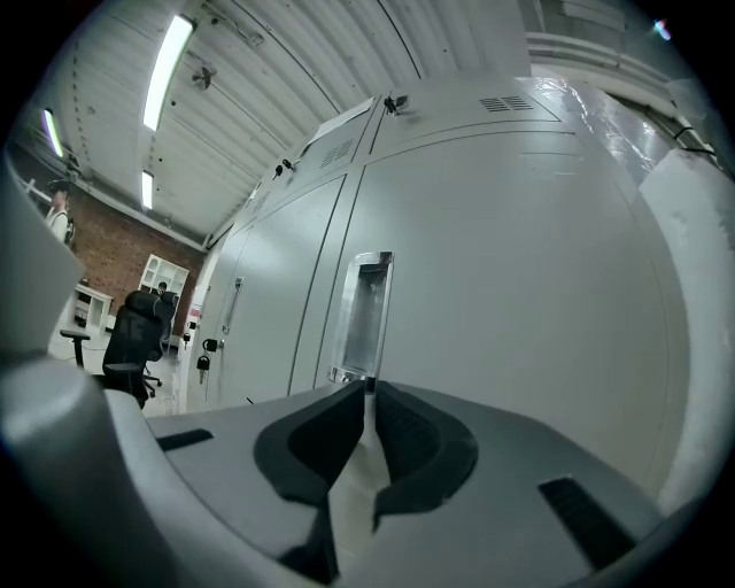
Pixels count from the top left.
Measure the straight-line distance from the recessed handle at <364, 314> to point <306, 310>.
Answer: 6.7 centimeters
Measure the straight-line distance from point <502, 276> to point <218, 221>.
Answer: 447.8 centimeters
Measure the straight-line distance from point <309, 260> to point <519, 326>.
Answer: 19.3 centimeters
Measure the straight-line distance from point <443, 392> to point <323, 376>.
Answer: 9.1 centimeters
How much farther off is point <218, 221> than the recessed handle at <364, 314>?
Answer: 266.9 centimeters
